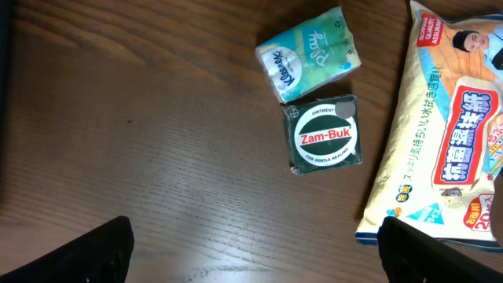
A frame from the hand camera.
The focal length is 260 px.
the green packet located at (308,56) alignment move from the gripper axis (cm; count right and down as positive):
(4, -4)
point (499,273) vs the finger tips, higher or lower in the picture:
lower
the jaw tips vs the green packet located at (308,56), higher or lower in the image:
lower
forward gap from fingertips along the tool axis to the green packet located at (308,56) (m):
0.14
